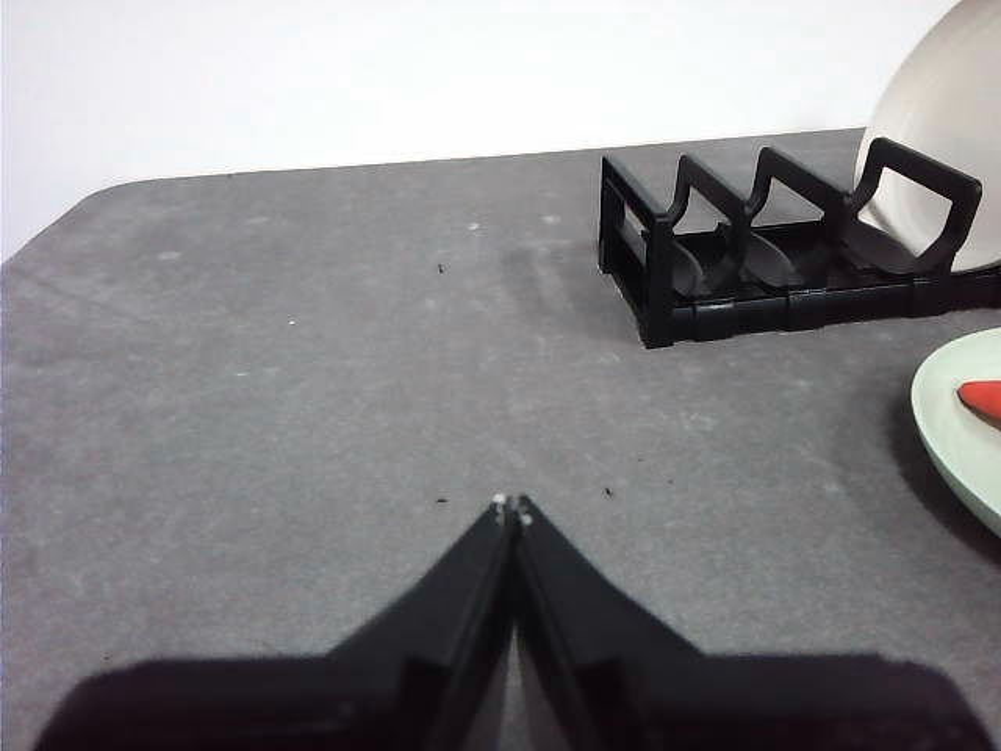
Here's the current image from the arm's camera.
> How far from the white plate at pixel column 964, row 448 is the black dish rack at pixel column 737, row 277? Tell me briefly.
roughly 168 mm
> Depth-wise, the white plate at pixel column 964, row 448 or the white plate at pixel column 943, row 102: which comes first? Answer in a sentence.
The white plate at pixel column 964, row 448 is closer to the camera.
